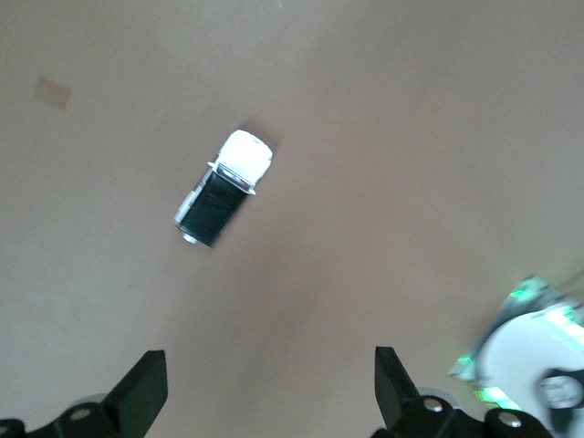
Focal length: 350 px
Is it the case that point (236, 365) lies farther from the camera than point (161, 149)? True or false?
True
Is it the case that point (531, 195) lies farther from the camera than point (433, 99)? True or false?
True
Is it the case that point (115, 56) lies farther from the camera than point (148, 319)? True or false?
False
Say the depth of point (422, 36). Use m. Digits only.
0.397
